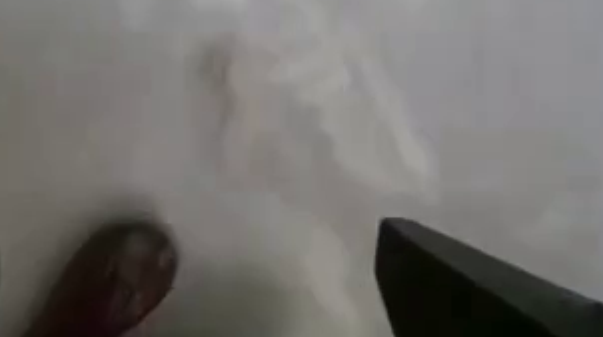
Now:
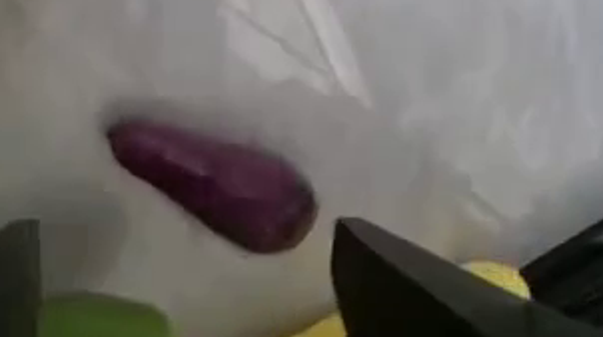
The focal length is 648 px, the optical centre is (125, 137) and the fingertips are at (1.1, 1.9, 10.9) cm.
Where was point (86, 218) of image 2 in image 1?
[253, 287]
